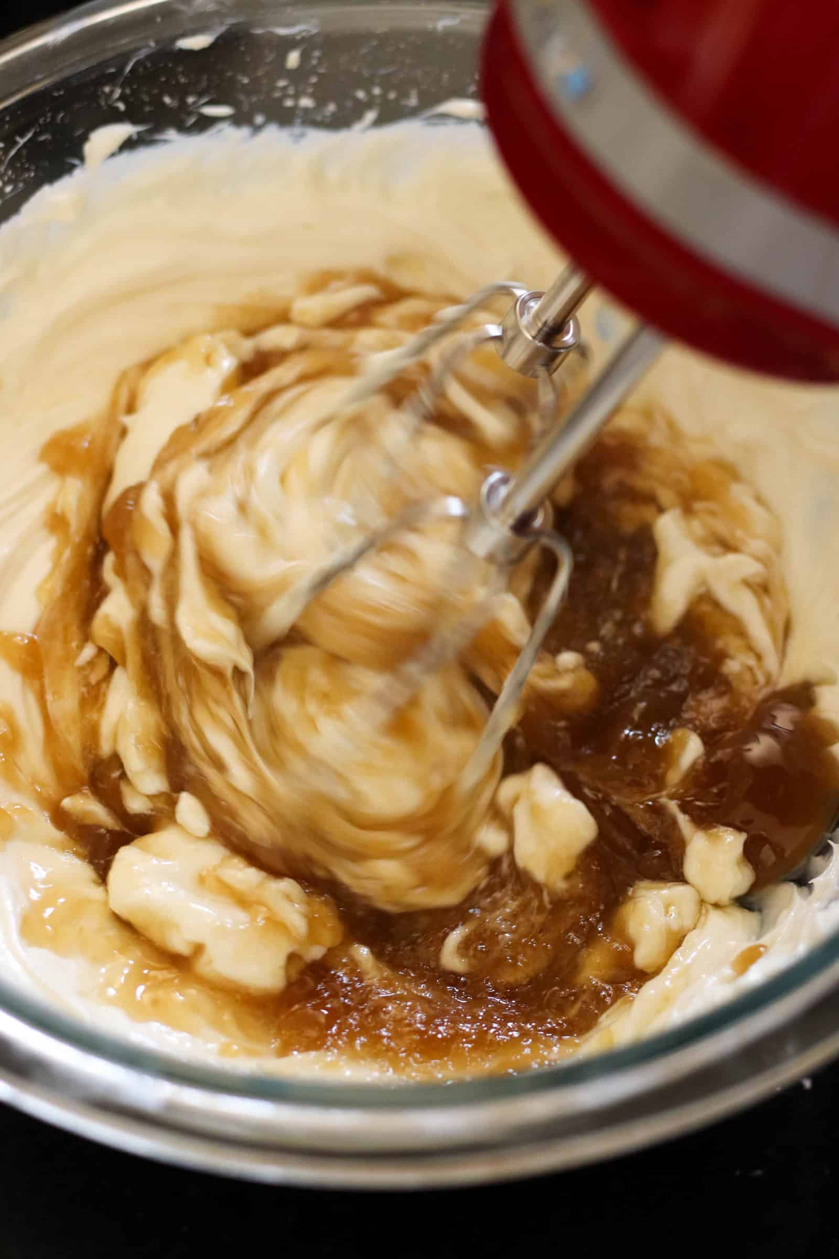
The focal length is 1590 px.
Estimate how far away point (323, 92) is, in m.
0.501
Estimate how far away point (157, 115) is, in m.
0.488
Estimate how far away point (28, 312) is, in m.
0.483
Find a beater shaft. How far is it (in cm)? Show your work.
Location: (576, 428)
Endpoints: (498, 526), (657, 332)
Span in the image = √((657 - 498)² + (526 - 332)²) = 251 px
Real span ≈ 5.3 cm
Distance = focal length · real span / span in the image = 1590 · 5.3 / 251 = 33.6 cm
